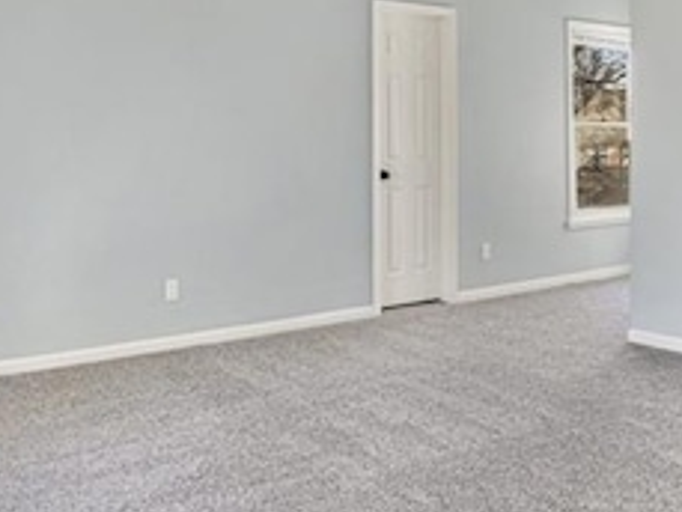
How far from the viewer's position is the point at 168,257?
493 centimetres

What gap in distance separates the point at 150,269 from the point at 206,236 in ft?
1.20

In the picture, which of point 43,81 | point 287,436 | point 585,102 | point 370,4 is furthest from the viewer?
point 585,102

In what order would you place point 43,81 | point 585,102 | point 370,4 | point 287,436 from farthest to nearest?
point 585,102 → point 370,4 → point 43,81 → point 287,436

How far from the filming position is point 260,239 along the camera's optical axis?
5241 millimetres

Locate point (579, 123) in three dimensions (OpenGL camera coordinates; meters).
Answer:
(1.88, 1.05, -6.79)

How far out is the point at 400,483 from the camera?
9.75 feet

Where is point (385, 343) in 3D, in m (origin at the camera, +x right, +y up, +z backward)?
(0.26, -0.47, -4.96)

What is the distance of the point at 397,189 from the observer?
598cm

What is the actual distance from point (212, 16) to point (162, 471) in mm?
2738

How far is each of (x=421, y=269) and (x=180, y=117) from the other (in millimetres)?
2075

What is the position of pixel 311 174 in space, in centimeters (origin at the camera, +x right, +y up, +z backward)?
(-17, 51, -540)

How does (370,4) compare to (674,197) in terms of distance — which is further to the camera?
(370,4)

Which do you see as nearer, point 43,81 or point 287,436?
point 287,436

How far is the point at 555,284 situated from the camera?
6.64m

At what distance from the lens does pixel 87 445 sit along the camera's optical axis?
346cm

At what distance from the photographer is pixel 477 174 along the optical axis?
20.3 ft

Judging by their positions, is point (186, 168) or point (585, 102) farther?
point (585, 102)

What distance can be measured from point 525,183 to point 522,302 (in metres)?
0.94

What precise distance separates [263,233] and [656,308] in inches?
88.4

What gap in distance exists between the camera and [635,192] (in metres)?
4.71

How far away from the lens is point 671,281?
4596 millimetres

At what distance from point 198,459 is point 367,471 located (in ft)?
2.02
